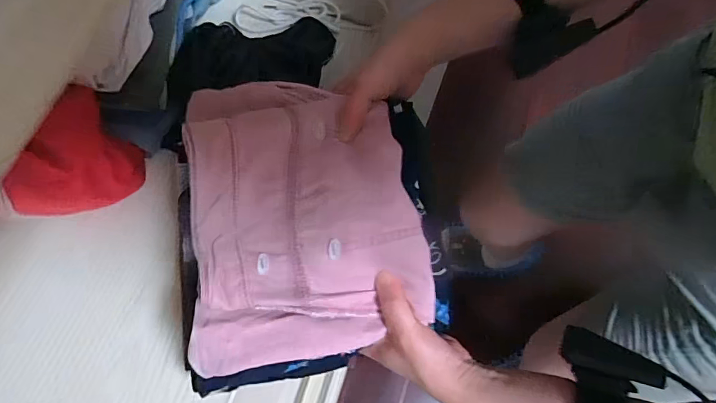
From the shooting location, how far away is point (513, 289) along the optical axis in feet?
3.47

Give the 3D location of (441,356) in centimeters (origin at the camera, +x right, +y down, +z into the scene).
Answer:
(7.0, 13.0, 34.7)

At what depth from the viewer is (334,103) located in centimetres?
42.4

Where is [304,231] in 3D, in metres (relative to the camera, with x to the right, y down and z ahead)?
(-0.047, 0.026, 0.359)

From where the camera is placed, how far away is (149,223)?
49.9 centimetres

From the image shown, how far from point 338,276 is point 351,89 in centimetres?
18.9

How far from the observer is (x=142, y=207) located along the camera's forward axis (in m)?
0.50

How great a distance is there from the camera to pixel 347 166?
0.39 meters

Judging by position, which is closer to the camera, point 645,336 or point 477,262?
point 645,336

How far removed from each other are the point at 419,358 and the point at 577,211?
1.152ft

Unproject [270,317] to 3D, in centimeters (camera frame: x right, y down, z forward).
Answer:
(-7.3, 9.7, 34.7)

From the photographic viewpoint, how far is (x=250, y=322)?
34.4 cm

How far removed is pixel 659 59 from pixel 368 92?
0.35m

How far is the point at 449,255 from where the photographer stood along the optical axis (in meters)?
1.05

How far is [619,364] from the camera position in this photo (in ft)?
1.07

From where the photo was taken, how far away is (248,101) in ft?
1.32

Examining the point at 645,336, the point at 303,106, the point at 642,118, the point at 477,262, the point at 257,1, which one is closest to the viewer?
the point at 303,106

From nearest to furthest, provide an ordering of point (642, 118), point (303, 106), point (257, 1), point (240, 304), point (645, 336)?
point (240, 304) → point (303, 106) → point (645, 336) → point (642, 118) → point (257, 1)

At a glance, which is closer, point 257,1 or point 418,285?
point 418,285

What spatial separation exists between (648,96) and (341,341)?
46.6cm

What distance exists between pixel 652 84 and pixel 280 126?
1.455 ft

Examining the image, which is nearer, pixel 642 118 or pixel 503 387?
pixel 503 387

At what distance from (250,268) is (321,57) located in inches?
12.48
